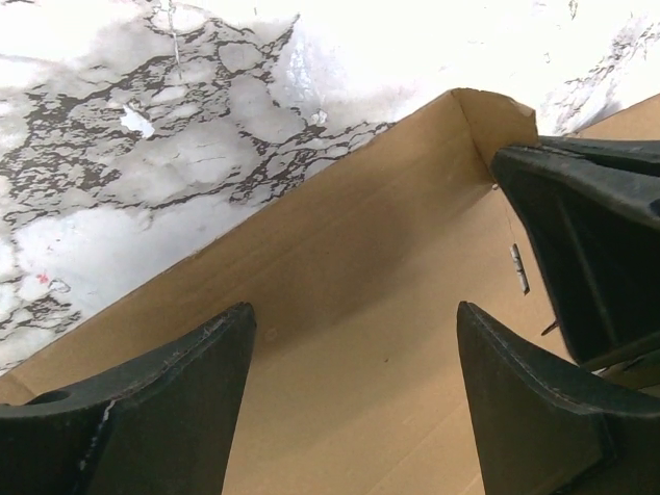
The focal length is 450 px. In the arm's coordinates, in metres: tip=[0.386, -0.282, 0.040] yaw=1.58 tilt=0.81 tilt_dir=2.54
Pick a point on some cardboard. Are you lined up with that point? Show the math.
Cardboard: at (354, 262)
Going straight down, the gripper lands at: (324, 293)
Offset right in the picture ≈ 0.012 m
Offset up in the picture ≈ 0.011 m
Picture right, in the arm's axes = (cos(yaw), sin(yaw)) = (cos(1.58), sin(1.58)) = (-0.009, 1.000)
Picture up, in the arm's axes = (-sin(yaw), cos(yaw)) = (-1.000, -0.009)
Move = offset right × picture right + offset up × picture up = 0.012 × (-0.009, 1.000) + 0.011 × (-1.000, -0.009) = (-0.011, 0.012) m
New position = tip + move = (0.386, -0.282) + (-0.011, 0.012) = (0.375, -0.270) m
Length of the move = √((-0.011)² + 0.012²) = 0.016 m
Lined up (within 0.02 m)? 0.016 < 0.02, so yes
